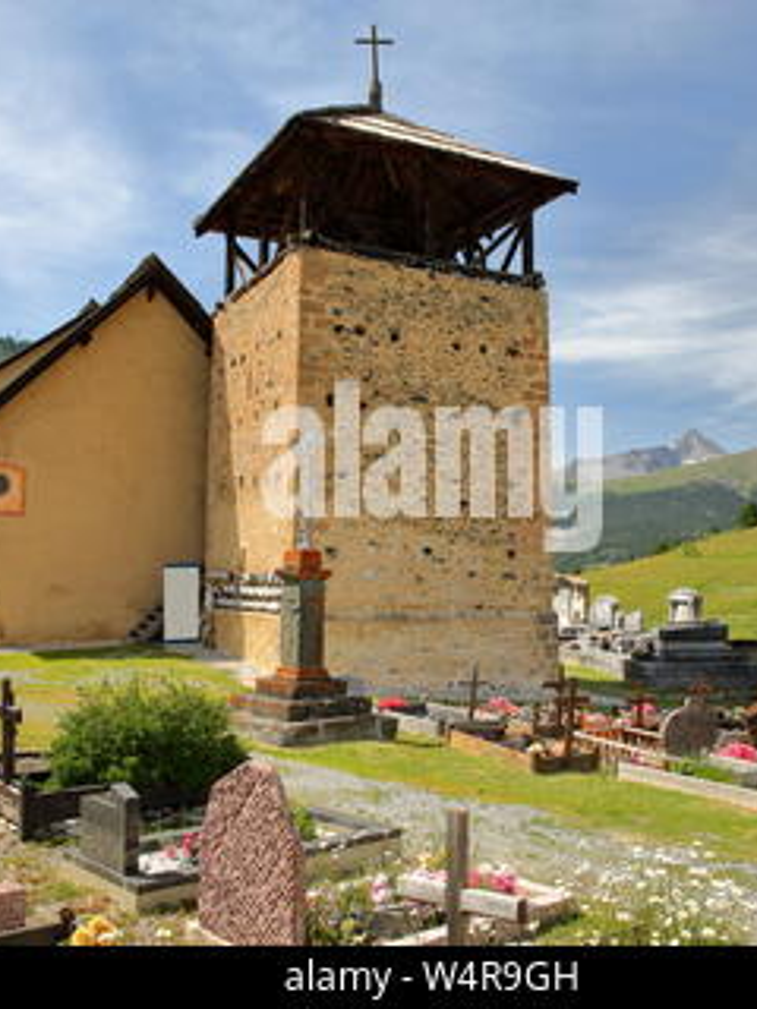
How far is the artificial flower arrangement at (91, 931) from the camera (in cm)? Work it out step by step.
Edges: (69, 935), (123, 935)
Real span ≈ 32.7 cm
Apparent span = 123 - 69 = 54 px
Focal length ≈ 940 px
Depth = focal length * real span / apparent span = 940 * 32.7 / 54 = 569.2 cm
